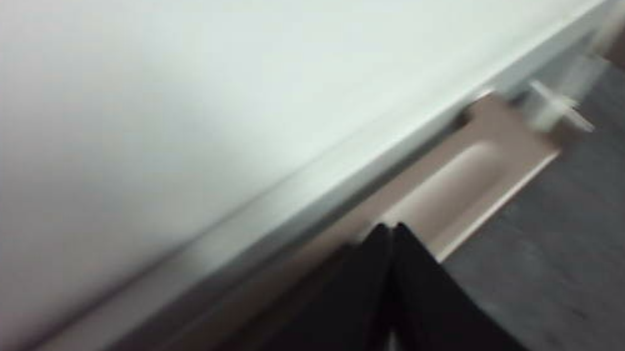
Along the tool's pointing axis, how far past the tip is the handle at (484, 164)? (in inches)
0.9
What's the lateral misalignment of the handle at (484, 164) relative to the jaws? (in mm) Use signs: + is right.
22
